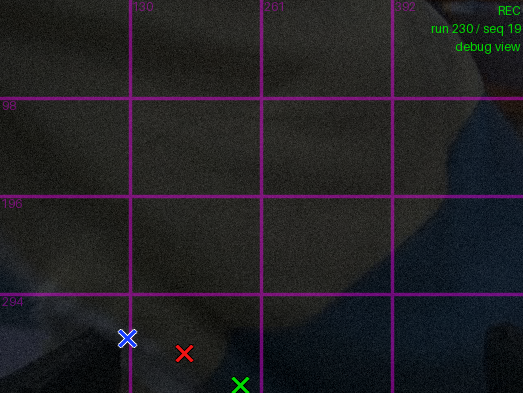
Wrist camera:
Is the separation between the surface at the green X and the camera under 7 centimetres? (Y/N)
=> N
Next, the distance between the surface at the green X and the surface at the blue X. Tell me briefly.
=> That's roughly 3 centimetres.
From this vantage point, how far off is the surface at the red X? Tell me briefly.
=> The surface at the red X sits about 14 centimetres away.
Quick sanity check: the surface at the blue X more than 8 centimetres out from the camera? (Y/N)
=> Y
